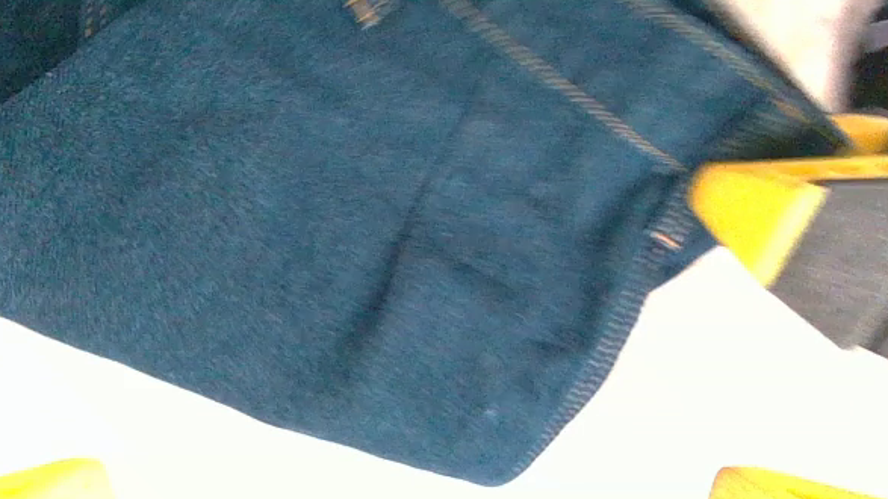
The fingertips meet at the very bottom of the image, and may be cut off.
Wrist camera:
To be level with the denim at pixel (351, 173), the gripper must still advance 129 millimetres.
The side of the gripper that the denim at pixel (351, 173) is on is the left.
